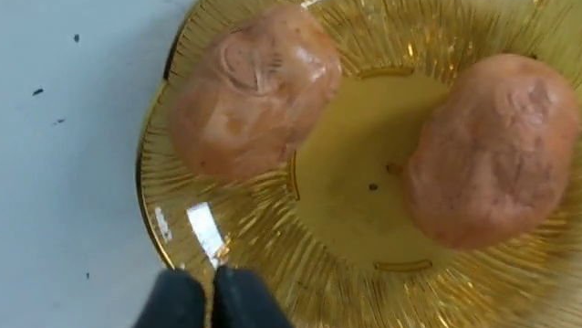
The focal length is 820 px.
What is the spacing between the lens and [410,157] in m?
0.38

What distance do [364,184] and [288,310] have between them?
0.231ft

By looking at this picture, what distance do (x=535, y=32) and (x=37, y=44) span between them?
0.25 meters

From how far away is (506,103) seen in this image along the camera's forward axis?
0.35m

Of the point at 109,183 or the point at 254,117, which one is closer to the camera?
the point at 254,117

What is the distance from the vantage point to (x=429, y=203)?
0.36m

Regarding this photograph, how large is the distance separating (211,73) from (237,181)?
0.05m

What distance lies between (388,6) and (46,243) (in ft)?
0.68

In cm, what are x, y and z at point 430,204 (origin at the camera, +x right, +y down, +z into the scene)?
(5.9, 1.7, 36.5)

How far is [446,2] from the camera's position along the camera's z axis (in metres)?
0.40

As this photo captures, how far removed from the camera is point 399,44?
0.41 metres

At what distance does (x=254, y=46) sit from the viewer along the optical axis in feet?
1.15

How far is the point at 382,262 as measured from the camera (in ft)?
1.33

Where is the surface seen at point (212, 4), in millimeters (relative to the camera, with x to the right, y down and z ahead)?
(-36, -74, 378)

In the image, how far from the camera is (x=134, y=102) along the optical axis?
16.33 inches

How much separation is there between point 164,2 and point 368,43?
0.347 ft

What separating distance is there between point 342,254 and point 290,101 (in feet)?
0.30

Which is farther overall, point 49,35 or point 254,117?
point 49,35

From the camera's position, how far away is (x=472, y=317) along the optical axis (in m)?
0.40

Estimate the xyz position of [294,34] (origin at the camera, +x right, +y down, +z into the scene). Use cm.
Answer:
(0.1, -5.5, 35.1)
